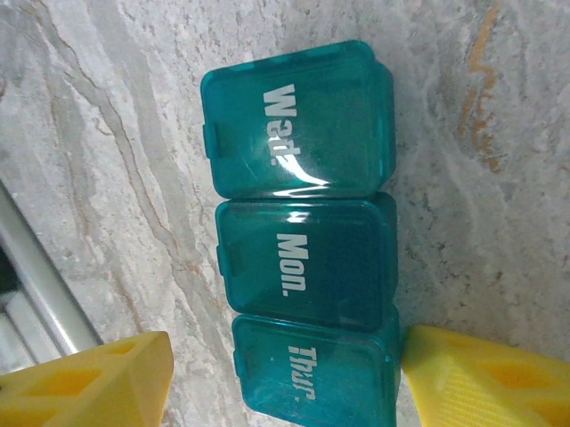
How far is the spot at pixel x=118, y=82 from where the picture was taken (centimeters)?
11.8
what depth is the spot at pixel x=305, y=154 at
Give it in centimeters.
7.0
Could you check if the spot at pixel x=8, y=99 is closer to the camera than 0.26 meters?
yes
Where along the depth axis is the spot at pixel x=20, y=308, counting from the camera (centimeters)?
18.2
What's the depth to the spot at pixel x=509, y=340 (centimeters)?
8.2
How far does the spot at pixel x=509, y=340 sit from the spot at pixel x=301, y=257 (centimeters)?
5.4
